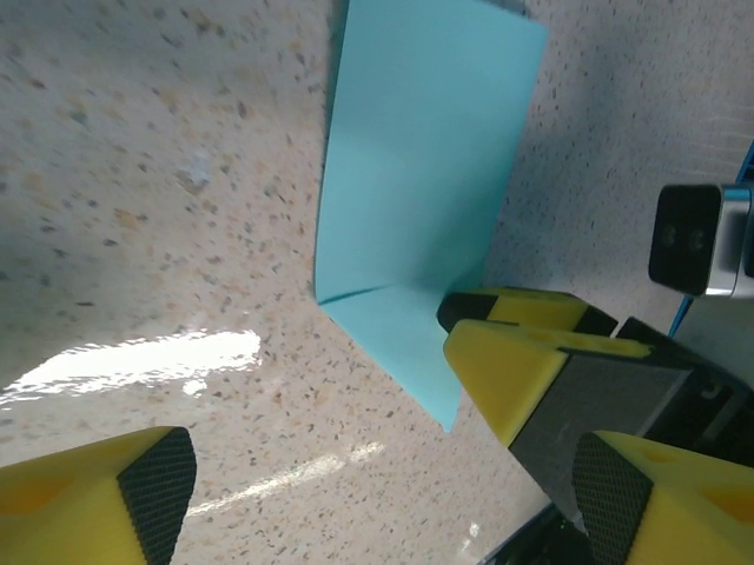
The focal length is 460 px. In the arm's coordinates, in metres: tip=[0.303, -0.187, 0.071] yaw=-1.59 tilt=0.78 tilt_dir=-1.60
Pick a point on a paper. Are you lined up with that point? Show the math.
Paper: pixel (438, 73)
Spot straight below the gripper: (233, 329)
Error right in the image ~ 0.084 m
Error up in the image ~ 0.065 m
Image right, in the arm's axes = (cos(yaw), sin(yaw)) = (cos(-1.59), sin(-1.59)) = (-0.019, -1.000)
Image up, in the arm's axes = (-sin(yaw), cos(yaw)) = (1.000, -0.019)
Move = error right * image right + error up * image up = 0.084 * (-0.019, -1.000) + 0.065 * (1.000, -0.019) = (0.063, -0.085) m
New position = tip + move = (0.303, -0.187) + (0.063, -0.085) = (0.366, -0.272) m
Distance to move = sqrt(0.063**2 + (-0.085)**2) = 0.106 m
Lined up (within 0.02 m)? 0.106 >= 0.02, so no
